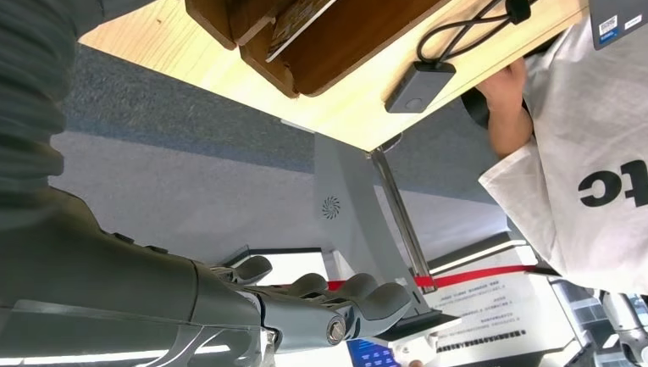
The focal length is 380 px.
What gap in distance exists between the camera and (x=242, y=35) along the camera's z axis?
0.15m

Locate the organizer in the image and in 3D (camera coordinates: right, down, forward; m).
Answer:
(351,42), at (0.011, -0.057, 0.154)

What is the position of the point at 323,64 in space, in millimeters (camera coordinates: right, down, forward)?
(0, -50, 161)

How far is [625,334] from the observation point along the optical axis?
1438 mm

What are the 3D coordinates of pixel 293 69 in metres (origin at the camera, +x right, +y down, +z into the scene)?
(-0.014, -0.052, 0.172)

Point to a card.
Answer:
(304, 12)

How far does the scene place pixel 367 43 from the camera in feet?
0.49

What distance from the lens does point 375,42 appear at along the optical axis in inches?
5.77

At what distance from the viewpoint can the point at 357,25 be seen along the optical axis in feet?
0.50

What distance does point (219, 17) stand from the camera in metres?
0.15

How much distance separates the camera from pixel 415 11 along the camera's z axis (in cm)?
13.8

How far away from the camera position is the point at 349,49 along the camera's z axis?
15.4 centimetres
